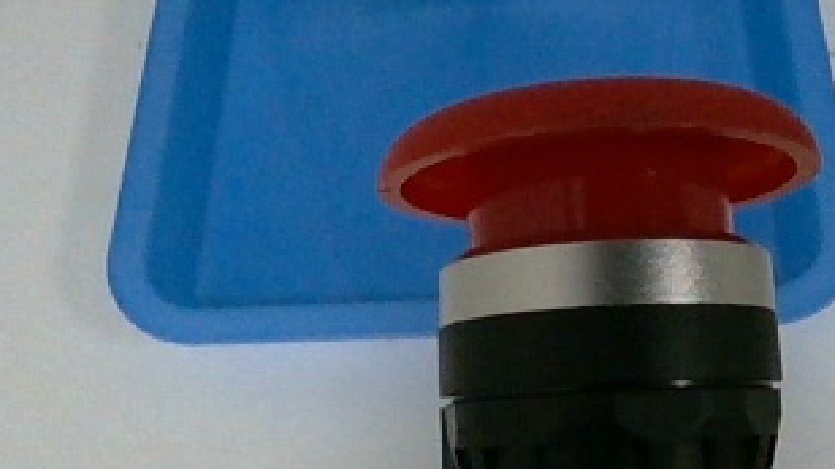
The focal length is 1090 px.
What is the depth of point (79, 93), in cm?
46.1
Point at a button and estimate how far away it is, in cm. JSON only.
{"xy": [603, 286], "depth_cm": 8.1}
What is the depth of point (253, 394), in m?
0.39
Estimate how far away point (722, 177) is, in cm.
8.8
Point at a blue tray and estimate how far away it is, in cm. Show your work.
Location: (318, 174)
Opposite edges: (153, 33), (814, 5)
Size in the image = sqrt((814 - 153)**2 + (33 - 5)**2) = 662 px
Physical size ~ 26.1 cm
Distance from the camera = focal length * physical size / size in the image = 1090 * 26.1 / 662 = 43.0 cm
